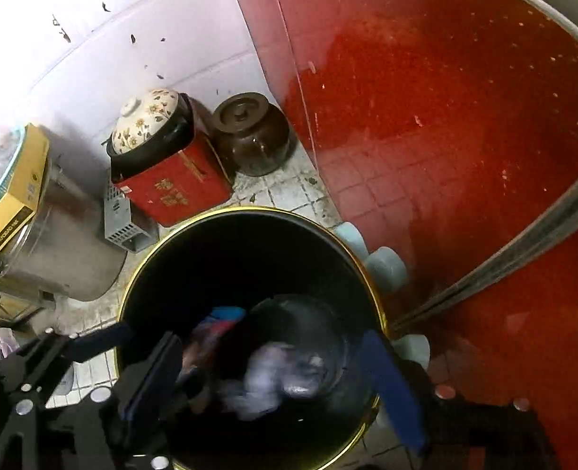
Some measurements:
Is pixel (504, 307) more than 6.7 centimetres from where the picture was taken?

yes

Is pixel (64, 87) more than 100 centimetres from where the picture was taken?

no

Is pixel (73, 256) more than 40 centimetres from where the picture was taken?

yes

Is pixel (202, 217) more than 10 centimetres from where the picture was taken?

yes

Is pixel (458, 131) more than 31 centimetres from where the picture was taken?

no

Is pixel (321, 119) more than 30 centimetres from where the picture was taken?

yes

